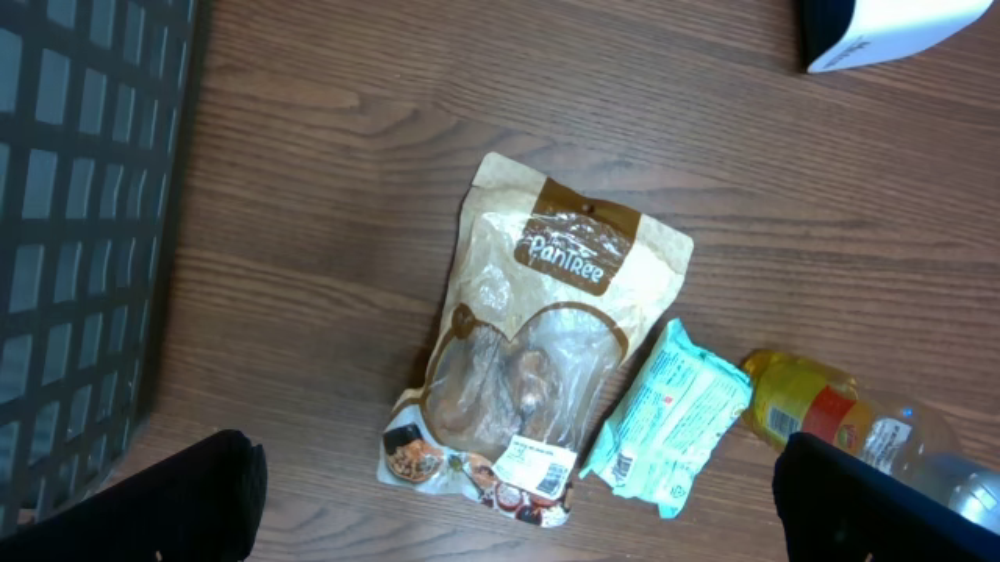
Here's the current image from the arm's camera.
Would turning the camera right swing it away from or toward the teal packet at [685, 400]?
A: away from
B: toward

B

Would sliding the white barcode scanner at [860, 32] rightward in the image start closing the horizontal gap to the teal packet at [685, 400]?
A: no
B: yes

A

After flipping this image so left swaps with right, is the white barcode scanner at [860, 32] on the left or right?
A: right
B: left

B

